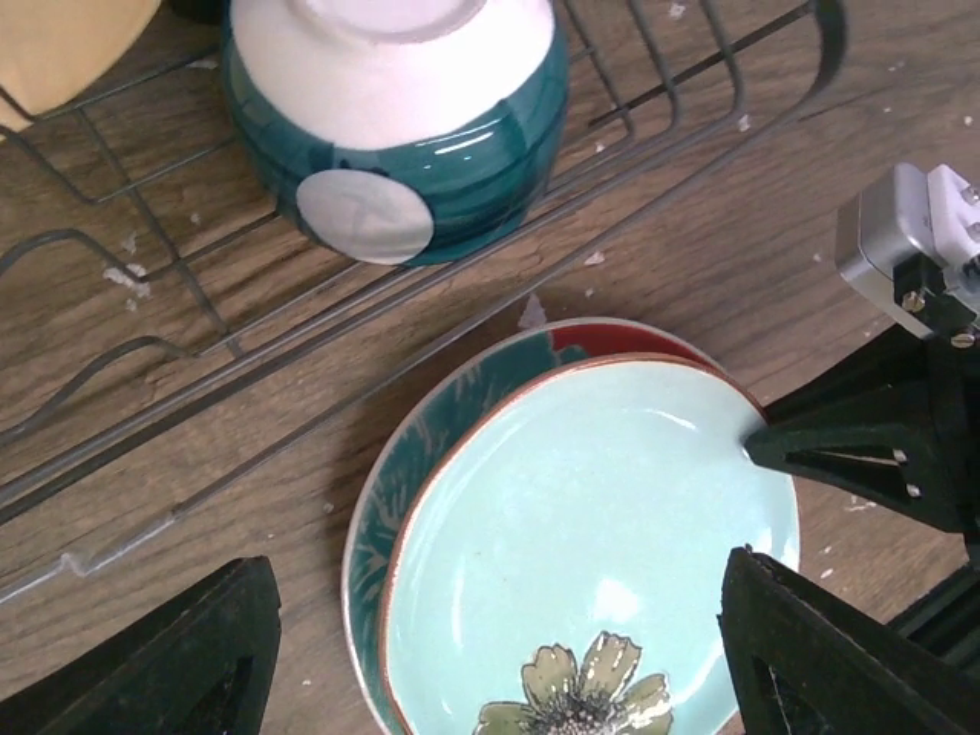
How far is the orange-yellow plate at (63, 45) beyond where the jaws currently end, along the gripper axis in mm? Roughly is fine. Answer in a sentence. -> Measured along the approach axis, the fingertips are short of the orange-yellow plate at (63, 45) by 128 mm.
If I wanted my jaws lined up with the orange-yellow plate at (63, 45), how far would I slide sideways in mm? Roughly is fine. Answer in a sentence. -> The left/right gap between the gripper fingers and the orange-yellow plate at (63, 45) measures 128 mm to the left.
What up/down adjustment of the end effector, in its own frame, centers it on the orange-yellow plate at (63, 45) in mm? Roughly is fine. Answer in a sentence. -> The TCP, moving up or down in the tool frame to center on the orange-yellow plate at (63, 45), needs to go 85 mm up.
